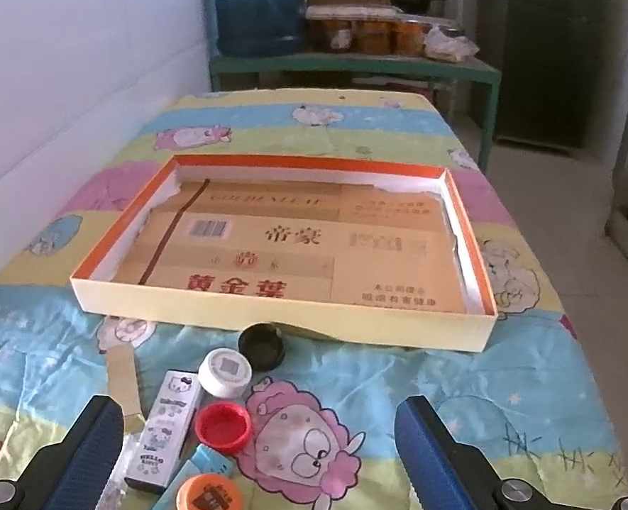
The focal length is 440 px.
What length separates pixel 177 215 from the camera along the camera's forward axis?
1.307 ft

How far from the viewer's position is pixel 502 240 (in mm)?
394

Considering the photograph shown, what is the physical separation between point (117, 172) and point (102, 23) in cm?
23.1

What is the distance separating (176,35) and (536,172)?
5.544 ft

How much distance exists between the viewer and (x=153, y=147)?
1.886ft

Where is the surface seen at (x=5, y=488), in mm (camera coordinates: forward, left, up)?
(60, 59, -45)

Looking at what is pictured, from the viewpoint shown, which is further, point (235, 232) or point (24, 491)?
point (235, 232)

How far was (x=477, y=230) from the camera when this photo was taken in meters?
0.41

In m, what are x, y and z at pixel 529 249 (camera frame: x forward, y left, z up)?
(0.383, -0.206, 0.008)

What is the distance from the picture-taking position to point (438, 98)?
2.13m

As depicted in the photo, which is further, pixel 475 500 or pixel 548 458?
pixel 548 458

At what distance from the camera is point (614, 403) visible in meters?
0.83

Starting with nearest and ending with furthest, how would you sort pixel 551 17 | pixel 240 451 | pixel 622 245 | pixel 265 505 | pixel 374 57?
1. pixel 265 505
2. pixel 240 451
3. pixel 374 57
4. pixel 622 245
5. pixel 551 17

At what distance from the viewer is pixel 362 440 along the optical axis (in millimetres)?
225

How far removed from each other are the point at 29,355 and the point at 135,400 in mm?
110

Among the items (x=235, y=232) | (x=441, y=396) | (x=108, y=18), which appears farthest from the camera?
(x=108, y=18)

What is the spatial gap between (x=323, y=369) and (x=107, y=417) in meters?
0.18

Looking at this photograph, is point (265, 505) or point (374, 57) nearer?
point (265, 505)

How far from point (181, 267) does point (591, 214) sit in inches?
69.07

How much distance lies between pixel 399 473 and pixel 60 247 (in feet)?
1.16

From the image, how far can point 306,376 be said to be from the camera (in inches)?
10.26

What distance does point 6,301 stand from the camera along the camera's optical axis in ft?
1.00

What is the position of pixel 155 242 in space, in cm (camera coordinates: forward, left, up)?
(36.7, 13.8, 1.2)
